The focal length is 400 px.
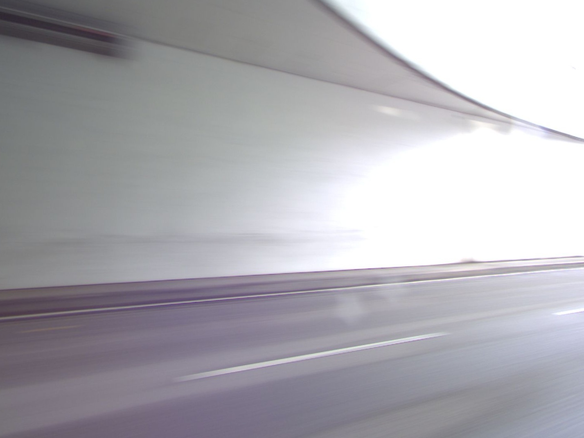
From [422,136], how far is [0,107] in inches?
405

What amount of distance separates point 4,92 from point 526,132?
619 inches

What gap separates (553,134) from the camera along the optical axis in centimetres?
1558

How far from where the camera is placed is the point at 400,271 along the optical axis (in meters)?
9.87

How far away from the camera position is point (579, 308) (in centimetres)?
633

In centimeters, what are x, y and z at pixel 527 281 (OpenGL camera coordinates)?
(532, -136, -875)

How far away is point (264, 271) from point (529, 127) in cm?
1238

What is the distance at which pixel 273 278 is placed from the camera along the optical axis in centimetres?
841

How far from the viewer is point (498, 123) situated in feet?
45.9

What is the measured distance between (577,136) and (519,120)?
4217mm

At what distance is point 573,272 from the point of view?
10.6 meters

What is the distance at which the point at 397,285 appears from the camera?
317 inches

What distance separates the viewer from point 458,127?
12940mm

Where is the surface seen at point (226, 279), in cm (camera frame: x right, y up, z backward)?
(-127, -114, -798)

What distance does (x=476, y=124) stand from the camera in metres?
13.3

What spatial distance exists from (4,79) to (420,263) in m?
9.55

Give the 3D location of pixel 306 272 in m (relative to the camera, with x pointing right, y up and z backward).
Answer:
(0.32, -1.13, -8.81)
